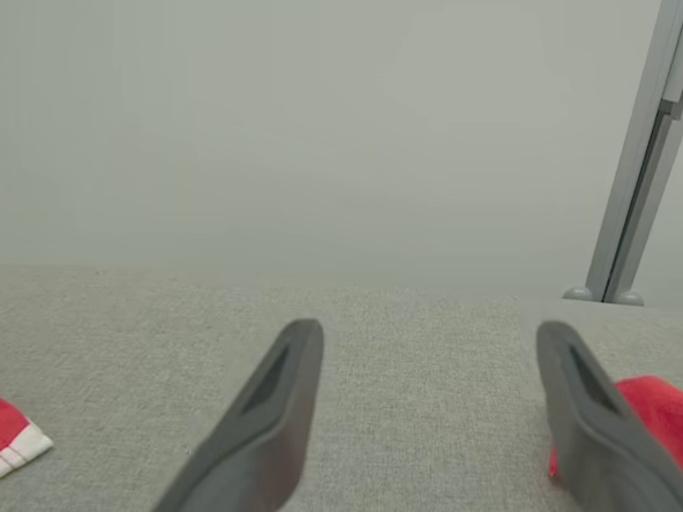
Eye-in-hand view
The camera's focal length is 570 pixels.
What's the distance from my viewpoint to the spot at pixel <175, 70> in mm? A rough figure will do.
Answer: 707 mm
How far off is the spot at pixel <445, 247> from whoever took this picture in mm? A rough figure will do.
Answer: 736 mm
Is the spot at pixel <75, 95> out past 2000 mm from the camera?
Answer: no
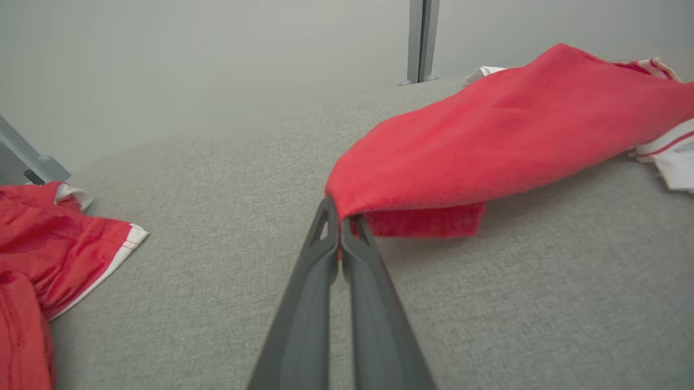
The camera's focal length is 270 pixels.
What's the distance from my viewpoint to the spot at pixel <479, 254> in mm? A rough figure will do.
Answer: 175 mm
How far off is the spot at pixel <147, 91> from whoever took this picture in mm? A rough figure will do.
Answer: 617 mm
Is the spot at pixel <101, 259> out past 320 mm from the camera?
Answer: no
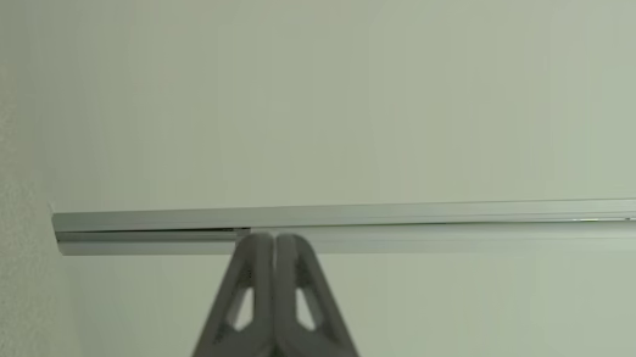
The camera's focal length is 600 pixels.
What's the distance from my viewpoint to the spot at pixel <202, 21> in mm? A rough figure will do.
Answer: 635 mm
How far off is the spot at pixel <56, 135> from whoever took this picture in mm? A rough figure will do.
Answer: 691 mm
Is the spot at pixel <477, 262> out past 380 mm from the camera?
Answer: yes
